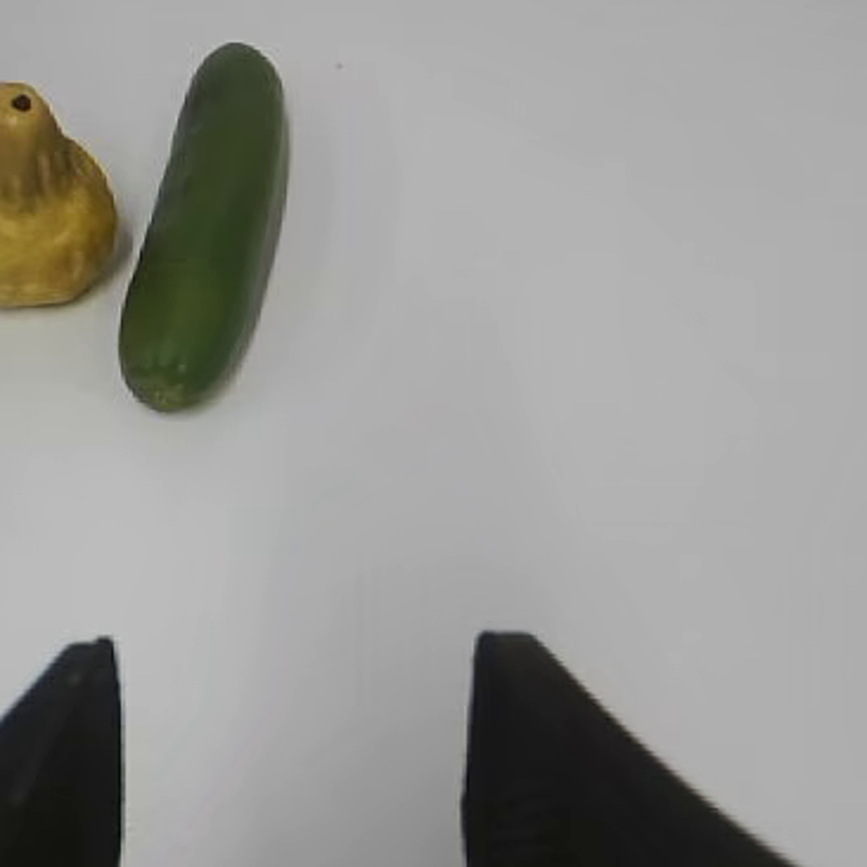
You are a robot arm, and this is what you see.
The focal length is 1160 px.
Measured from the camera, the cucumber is 15.2 inches away.
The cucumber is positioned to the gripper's left.
